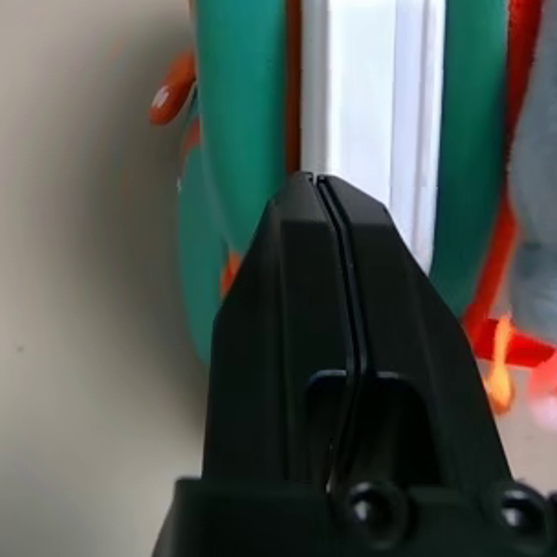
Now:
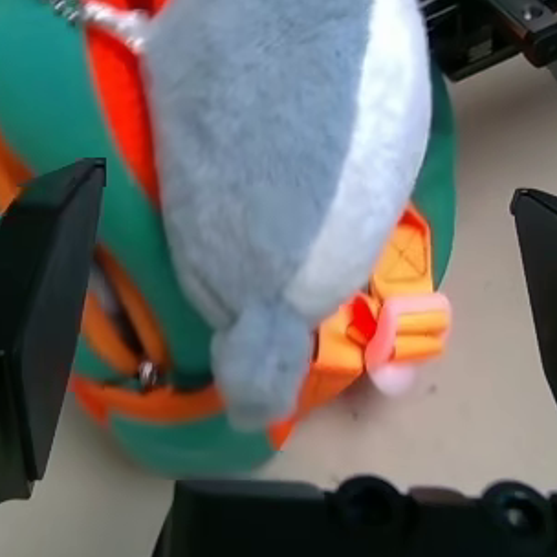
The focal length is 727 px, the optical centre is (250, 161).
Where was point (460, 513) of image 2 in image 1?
on the gripper
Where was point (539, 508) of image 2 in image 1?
on the gripper
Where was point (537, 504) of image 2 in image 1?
on the gripper
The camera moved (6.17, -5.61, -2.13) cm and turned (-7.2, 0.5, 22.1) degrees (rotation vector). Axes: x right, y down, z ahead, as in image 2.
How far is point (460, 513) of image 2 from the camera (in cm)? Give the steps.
Match in image 1: it moves with the camera, so can't triangulate
Depth by eye: about 6.0 cm
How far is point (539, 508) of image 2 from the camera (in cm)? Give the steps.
Match in image 1: it moves with the camera, so can't triangulate
Depth by eye: about 6.1 cm
